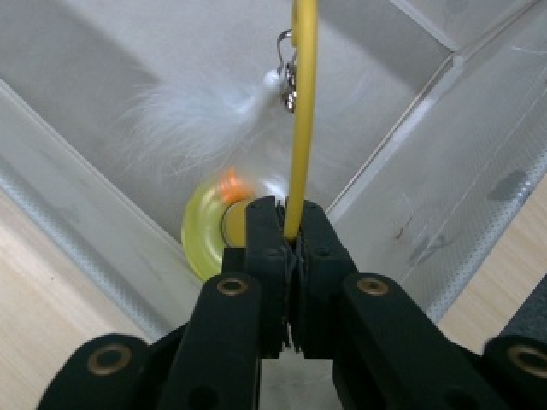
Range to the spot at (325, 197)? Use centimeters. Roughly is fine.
30cm

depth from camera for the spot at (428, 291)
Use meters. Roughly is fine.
0.11m

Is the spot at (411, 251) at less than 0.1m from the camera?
nope

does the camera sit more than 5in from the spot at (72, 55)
yep

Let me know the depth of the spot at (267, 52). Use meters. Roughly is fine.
0.31m

